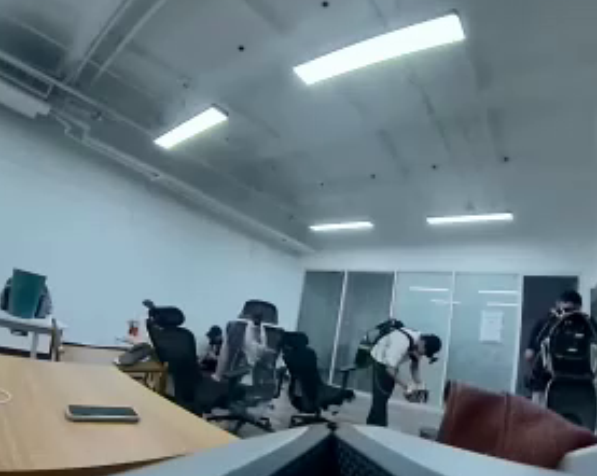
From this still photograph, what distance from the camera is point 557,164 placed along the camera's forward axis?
149.98 inches

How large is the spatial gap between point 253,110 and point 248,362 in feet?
10.488

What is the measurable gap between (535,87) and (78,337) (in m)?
6.091

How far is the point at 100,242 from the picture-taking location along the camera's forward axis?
13.367 ft

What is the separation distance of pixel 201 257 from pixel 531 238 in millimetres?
5426

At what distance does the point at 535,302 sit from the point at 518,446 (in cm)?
545.8

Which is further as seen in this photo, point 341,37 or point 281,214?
point 281,214

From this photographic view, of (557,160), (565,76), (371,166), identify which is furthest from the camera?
(371,166)

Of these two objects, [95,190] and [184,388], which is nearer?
[184,388]

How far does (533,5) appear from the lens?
203.0 cm

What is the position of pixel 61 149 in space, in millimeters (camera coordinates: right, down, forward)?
(-3069, -1182, 3753)

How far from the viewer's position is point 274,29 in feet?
9.477

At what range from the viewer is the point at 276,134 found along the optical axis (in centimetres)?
465.8

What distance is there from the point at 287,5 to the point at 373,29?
80.3 centimetres

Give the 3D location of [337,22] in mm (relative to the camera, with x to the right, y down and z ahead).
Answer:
(321, -1993, 2729)

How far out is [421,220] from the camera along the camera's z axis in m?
5.765

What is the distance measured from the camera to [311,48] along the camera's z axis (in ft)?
10.079

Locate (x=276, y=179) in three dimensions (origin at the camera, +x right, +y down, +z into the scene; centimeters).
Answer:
(-40.6, -108.8, 606.6)

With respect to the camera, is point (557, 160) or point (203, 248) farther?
point (203, 248)

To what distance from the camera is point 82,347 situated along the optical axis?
1762 mm

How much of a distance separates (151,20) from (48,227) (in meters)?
2.664

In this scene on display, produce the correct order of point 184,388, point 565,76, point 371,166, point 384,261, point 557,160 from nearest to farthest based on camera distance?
point 184,388, point 565,76, point 557,160, point 371,166, point 384,261

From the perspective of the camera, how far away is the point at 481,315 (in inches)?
181.34
